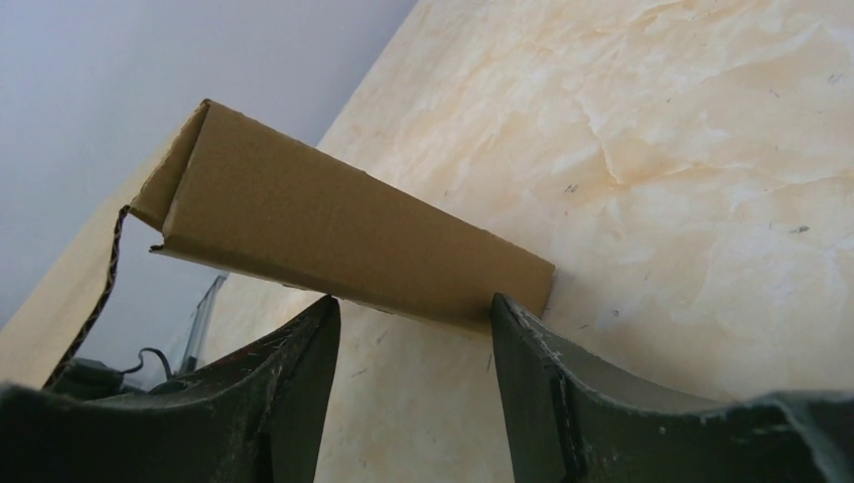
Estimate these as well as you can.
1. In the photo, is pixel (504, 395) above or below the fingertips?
below
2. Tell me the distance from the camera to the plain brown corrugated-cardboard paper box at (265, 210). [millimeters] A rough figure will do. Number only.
105
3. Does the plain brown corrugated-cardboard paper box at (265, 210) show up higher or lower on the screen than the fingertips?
higher
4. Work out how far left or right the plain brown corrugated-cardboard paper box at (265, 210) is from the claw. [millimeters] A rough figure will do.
left 35
